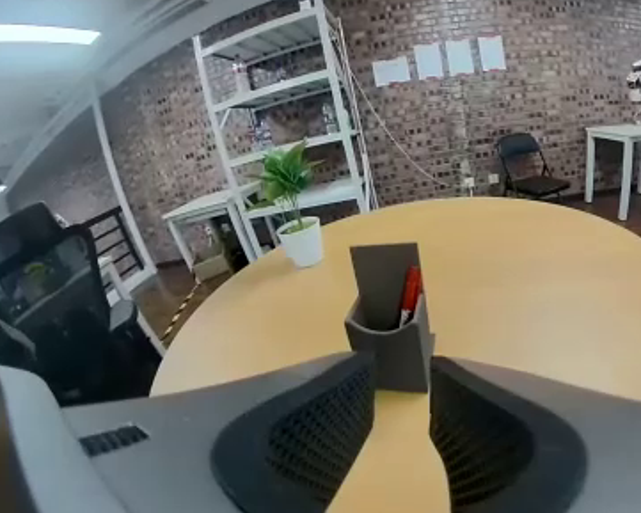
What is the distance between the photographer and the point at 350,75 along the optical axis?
6.579ft

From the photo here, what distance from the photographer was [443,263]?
1.641 feet

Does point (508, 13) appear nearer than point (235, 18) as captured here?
Yes

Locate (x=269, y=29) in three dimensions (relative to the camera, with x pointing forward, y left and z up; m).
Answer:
(1.504, 0.446, 1.480)

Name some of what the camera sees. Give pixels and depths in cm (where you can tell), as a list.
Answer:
- marker [409, 292]: 28.0 cm
- pen holder [391, 327]

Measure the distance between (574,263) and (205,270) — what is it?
2.685 m

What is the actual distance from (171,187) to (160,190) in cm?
19.6

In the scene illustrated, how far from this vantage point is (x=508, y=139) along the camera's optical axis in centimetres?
166.4

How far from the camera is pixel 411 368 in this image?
0.895 ft

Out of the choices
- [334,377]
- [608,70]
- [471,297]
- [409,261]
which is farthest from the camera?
[608,70]

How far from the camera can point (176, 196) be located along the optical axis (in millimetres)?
3133

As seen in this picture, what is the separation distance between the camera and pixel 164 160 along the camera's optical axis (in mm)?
2975

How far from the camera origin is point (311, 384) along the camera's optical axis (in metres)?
0.082

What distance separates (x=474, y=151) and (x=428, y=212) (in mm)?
1781

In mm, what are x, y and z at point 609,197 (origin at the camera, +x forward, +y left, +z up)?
(1594, -2763, 522)

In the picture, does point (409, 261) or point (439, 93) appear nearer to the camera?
point (409, 261)

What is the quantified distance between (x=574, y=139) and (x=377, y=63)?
2.007 m

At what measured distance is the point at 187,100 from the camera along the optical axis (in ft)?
8.451
